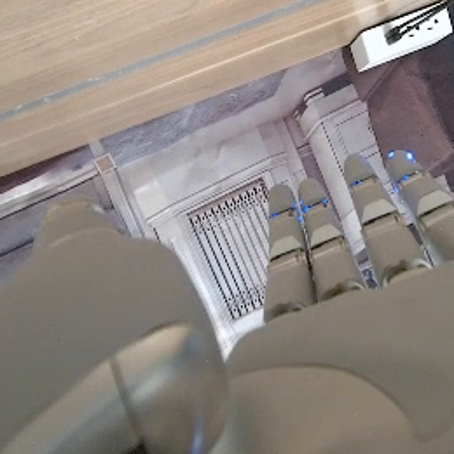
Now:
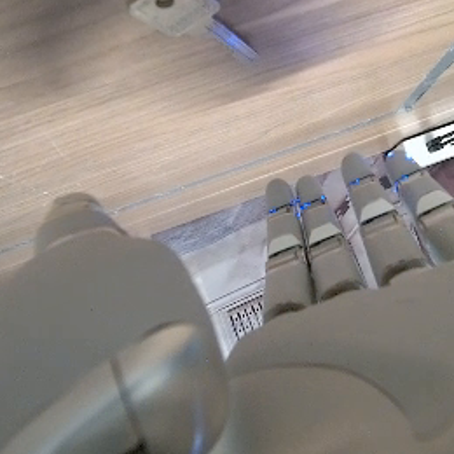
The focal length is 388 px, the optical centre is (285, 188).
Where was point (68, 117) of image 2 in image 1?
out of view
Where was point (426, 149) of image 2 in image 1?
[385, 40]
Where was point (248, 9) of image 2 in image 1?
out of view
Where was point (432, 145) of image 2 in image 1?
[390, 36]
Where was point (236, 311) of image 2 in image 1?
[195, 214]
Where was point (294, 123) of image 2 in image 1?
out of view
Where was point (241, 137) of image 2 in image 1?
[175, 0]
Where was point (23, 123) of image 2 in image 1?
out of view
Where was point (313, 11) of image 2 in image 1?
out of view
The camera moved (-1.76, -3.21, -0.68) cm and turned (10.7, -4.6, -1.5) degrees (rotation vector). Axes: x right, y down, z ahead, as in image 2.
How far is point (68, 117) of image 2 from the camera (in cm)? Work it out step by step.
In image 1: out of view, so can't triangulate
Depth by eye ~ 17.5 cm
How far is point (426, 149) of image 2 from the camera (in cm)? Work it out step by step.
In image 1: (385, 40)
Lens distortion: small, but non-square pixels can throw off triangulation
Depth by eye ~ 61.2 cm
